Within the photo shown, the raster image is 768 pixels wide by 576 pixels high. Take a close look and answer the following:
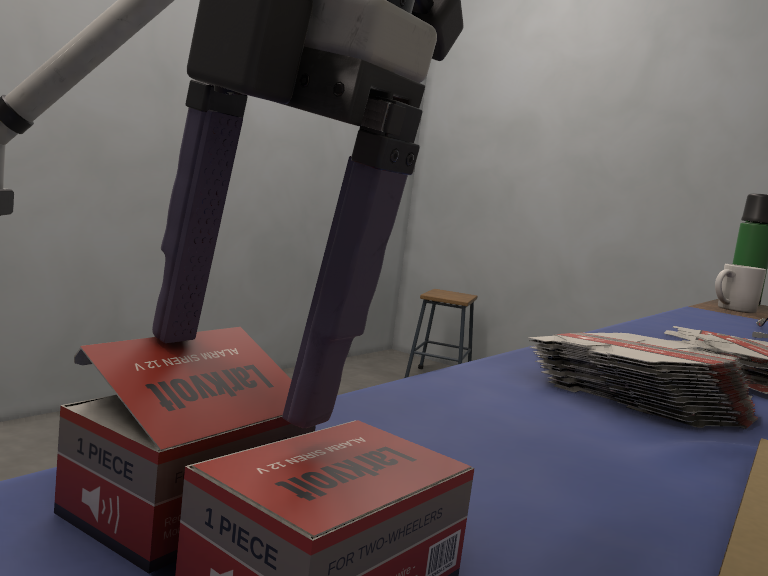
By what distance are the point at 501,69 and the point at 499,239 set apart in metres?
0.91

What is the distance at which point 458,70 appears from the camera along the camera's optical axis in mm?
3734

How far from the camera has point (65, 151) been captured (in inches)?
88.67

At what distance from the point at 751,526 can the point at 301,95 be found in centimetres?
28.5

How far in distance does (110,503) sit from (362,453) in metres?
0.10

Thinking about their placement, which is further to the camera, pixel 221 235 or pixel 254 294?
pixel 254 294

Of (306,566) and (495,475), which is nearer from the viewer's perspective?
(306,566)

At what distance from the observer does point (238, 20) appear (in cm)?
20.8

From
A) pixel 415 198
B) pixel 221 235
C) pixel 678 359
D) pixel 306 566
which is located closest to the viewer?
pixel 306 566

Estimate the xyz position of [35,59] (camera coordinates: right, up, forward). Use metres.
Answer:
(-1.106, 0.725, 2.123)

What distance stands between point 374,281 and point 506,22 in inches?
144.09

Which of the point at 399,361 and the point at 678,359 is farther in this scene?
the point at 399,361

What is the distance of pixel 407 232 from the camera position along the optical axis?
3.97 metres

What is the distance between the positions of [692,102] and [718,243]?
2.136 feet

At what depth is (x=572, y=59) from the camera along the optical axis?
335.2 centimetres

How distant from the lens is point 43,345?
2.31 meters

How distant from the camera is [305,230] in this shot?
3.27 metres

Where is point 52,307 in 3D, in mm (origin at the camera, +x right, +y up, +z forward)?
(-1146, -67, 2312)

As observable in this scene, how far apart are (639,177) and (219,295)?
202.7cm

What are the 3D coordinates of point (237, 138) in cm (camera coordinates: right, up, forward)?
(-6.1, 6.2, 27.8)

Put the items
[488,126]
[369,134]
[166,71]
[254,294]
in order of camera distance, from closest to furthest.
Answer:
1. [369,134]
2. [166,71]
3. [254,294]
4. [488,126]

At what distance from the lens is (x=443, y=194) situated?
3818mm

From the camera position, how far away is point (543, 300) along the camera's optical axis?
137.25 inches
